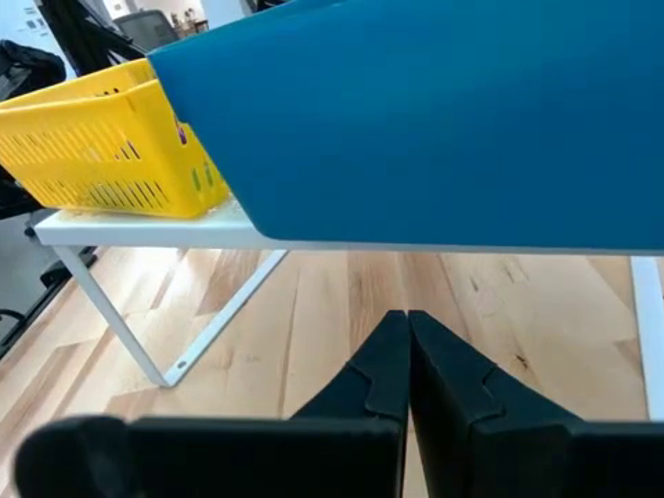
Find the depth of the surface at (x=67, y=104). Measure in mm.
184

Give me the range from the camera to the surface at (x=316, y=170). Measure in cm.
13.5

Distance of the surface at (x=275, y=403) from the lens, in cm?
28.4

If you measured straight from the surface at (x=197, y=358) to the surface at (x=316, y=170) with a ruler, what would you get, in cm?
25.2

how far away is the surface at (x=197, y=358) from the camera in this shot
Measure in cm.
34.3

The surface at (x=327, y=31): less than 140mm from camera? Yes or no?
Yes.

